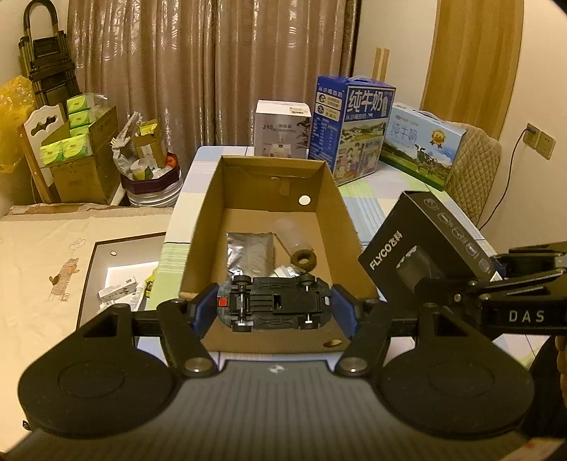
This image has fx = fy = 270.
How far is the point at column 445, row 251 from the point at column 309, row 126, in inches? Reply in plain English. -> A straight line from the point at column 445, row 251 to the point at column 309, row 126 would be 20.7in long.
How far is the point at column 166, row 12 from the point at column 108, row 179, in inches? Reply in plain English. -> A straight line from the point at column 166, row 12 to the point at column 108, row 179 would be 41.3in long.
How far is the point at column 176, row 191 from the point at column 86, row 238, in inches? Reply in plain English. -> A straight line from the point at column 176, row 191 to the point at column 86, row 238 would be 19.7in long.
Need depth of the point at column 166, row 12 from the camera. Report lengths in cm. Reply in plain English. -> In this image, the depth of the point at column 166, row 12 is roughly 108.3cm.
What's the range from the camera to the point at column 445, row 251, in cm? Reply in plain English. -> The camera is separated from the point at column 445, row 251 by 15.0cm.
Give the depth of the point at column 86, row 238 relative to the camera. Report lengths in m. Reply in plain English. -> From where the picture was taken, the point at column 86, row 238 is about 0.833m away.
